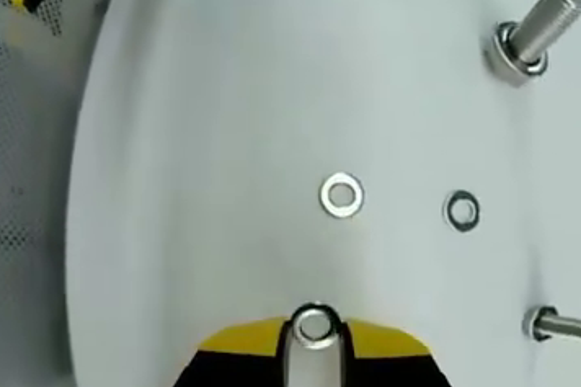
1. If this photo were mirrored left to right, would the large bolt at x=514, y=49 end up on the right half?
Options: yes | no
no
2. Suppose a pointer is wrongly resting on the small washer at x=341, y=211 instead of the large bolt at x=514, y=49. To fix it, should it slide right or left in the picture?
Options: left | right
right
